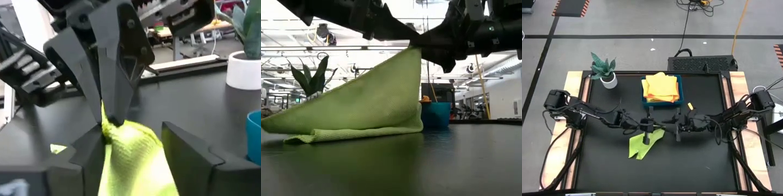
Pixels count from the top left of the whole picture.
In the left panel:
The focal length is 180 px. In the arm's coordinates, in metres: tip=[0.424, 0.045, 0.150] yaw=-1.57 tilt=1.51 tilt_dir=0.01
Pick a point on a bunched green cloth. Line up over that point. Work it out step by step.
Bunched green cloth: at (131, 152)
Spot straight below the gripper: (133, 128)
Gap right in the picture ≈ -0.003 m
Gap up in the picture ≈ -0.015 m
Picture right, in the arm's axes = (cos(yaw), sin(yaw)) = (cos(-1.57), sin(-1.57)) = (0.001, -1.000)
Picture up, in the arm's axes = (-sin(yaw), cos(yaw)) = (1.000, 0.001)
Move = gap right × picture right + gap up × picture up = -0.003 × (0.001, -1.000) + (-0.015) × (1.000, 0.001) = (-0.015, 0.003) m
Target = tip + move = (0.424, 0.045) + (-0.015, 0.003) = (0.409, 0.048) m
Distance to move = √((-0.015)² + 0.003²) = 0.015 m
Lined up before the move (within 0.02 m)? 0.015 < 0.02, so yes
